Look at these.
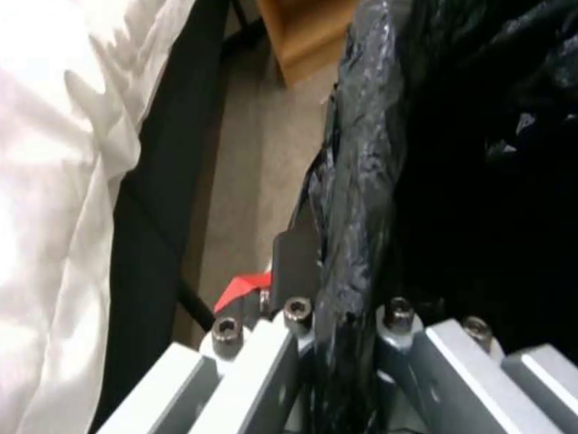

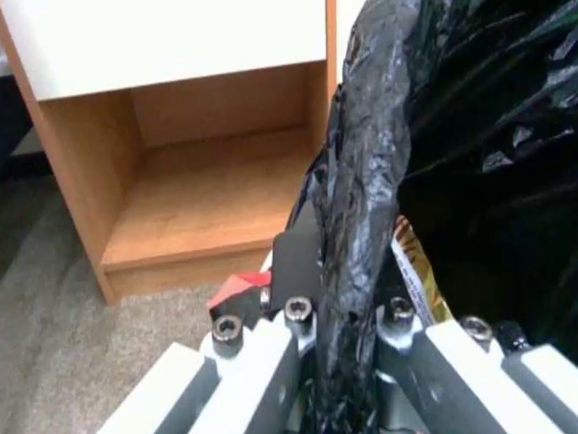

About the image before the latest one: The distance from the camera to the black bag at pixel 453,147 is 180 mm.
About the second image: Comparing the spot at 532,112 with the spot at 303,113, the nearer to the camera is the spot at 532,112.
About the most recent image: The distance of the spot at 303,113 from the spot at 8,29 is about 538 mm.
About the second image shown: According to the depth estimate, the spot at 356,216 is 88 mm from the camera.
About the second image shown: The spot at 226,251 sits 583 mm from the camera.
